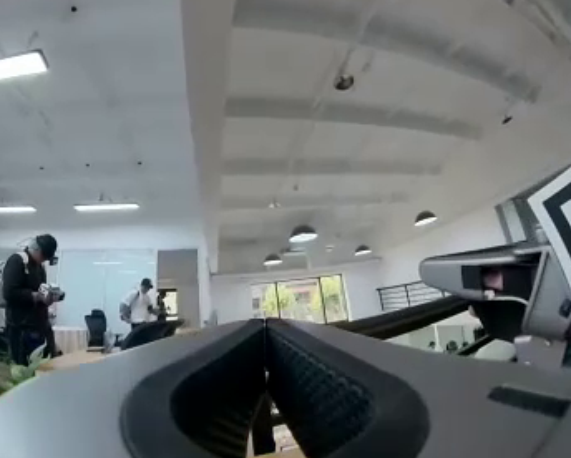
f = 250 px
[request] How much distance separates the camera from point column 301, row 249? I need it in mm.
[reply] 8229
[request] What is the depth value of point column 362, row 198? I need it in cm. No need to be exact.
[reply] 698
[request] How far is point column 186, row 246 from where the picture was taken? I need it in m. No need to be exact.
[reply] 5.49
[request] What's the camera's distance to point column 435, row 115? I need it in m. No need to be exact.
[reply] 4.12
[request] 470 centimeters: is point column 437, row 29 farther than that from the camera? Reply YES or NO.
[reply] NO
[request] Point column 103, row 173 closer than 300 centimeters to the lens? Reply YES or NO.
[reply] NO
